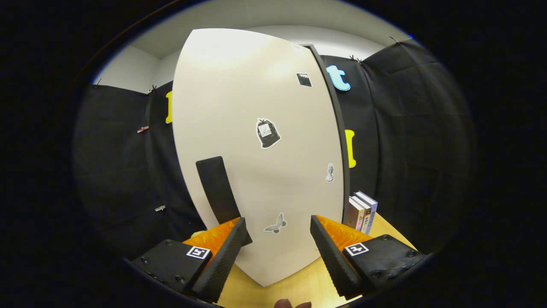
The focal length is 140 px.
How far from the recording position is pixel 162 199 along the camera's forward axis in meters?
0.746

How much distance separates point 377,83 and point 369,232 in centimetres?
111.9

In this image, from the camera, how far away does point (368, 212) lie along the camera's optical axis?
1.426 ft

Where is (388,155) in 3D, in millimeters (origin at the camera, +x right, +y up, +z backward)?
(809, 31, -781)

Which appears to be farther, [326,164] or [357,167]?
[357,167]

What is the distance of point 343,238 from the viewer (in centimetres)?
9.0

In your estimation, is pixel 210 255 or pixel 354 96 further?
pixel 354 96

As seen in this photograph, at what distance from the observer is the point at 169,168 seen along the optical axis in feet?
2.529

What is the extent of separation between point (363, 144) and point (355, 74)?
2.126 feet

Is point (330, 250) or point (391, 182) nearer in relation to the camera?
point (330, 250)

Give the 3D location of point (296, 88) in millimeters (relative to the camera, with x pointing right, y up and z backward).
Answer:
(39, 159, -240)

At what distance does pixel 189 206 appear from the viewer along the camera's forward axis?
0.811 m

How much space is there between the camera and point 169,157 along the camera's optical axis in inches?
30.24

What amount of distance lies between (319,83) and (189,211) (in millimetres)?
1110

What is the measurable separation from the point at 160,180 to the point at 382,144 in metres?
1.664

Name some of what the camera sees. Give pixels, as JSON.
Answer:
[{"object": "black vertical handle", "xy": [216, 188]}, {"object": "light wooden table", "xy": [295, 287]}]

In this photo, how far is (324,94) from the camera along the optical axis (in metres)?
0.274

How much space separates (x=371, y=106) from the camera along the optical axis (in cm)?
80.2
